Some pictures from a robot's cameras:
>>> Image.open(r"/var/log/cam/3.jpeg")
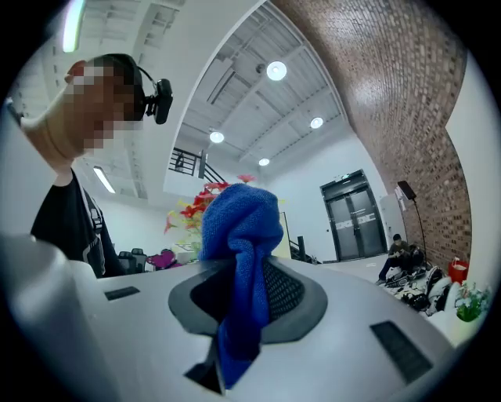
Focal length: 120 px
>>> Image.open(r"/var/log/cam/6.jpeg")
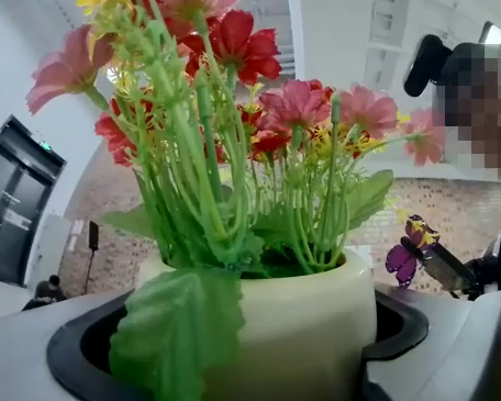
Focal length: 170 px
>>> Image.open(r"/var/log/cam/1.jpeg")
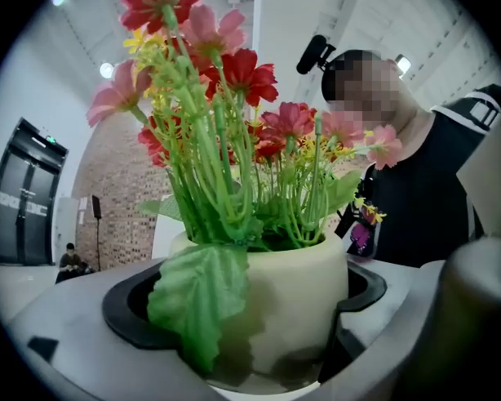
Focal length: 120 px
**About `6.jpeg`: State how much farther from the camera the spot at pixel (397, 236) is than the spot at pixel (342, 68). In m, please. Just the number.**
0.49

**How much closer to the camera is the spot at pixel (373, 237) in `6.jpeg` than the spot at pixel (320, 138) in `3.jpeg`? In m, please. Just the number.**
3.44

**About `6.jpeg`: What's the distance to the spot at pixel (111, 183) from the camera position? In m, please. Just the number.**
2.67

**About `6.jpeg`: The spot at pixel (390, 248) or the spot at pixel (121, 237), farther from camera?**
spot at pixel (121, 237)

